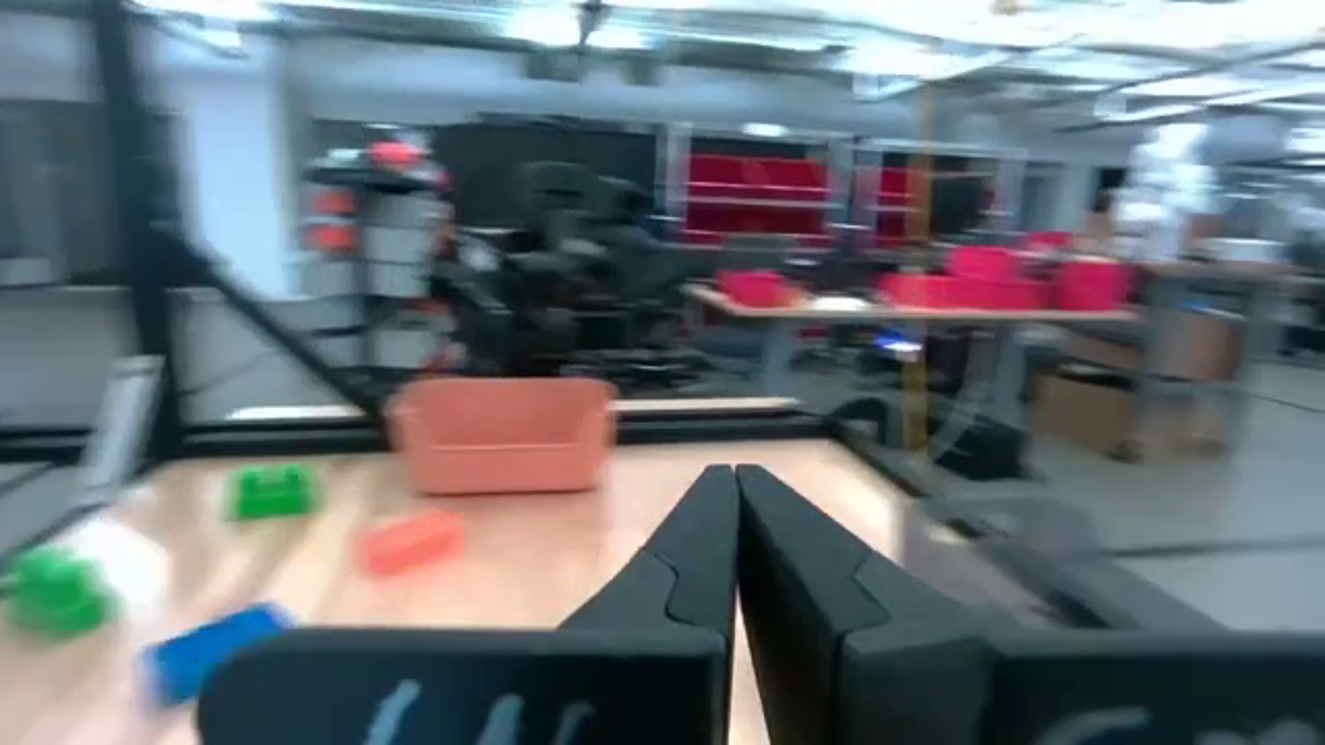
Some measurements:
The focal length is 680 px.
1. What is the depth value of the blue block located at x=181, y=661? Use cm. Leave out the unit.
35.1
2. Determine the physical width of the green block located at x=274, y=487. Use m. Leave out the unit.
0.042
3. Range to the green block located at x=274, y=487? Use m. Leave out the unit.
0.563
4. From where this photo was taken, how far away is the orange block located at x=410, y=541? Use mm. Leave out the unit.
489
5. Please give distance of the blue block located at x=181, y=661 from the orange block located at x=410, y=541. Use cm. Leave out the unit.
15.8
